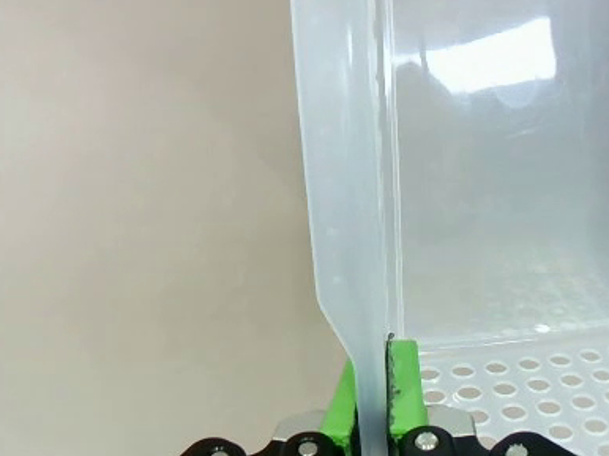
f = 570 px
- In this picture, how far from the camera is pixel (582,370)?
1. 6.8 cm
2. 11.1 cm
3. 18.0 cm
- 3
- what depth is the basket wall at pixel (341,134) at
1. 3.2 cm
2. 10.3 cm
3. 5.7 cm
- 2
- Is pixel (251,327) less than 10 cm from the camera?
1. No
2. Yes
- 1
- Can you tell how far pixel (11,27) is from the camera?
1. 23.1 cm
2. 13.5 cm
- 1
- Pixel (597,115) is how far from the camera?
1. 18.1 cm
2. 9.2 cm
- 1
- Give an estimate of the distance between the basket wall at pixel (341,134) and pixel (597,115).
1. 5.8 cm
2. 12.6 cm
3. 2.7 cm
- 2
- Give me the direct distance from pixel (253,387) to pixel (251,327).
1. 1.8 cm
2. 0.9 cm
3. 3.6 cm
4. 0.4 cm
- 3
